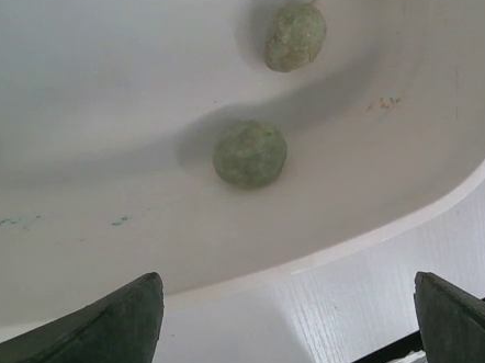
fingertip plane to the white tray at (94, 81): 9.0 cm
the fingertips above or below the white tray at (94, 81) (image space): Below
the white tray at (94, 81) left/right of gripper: Left
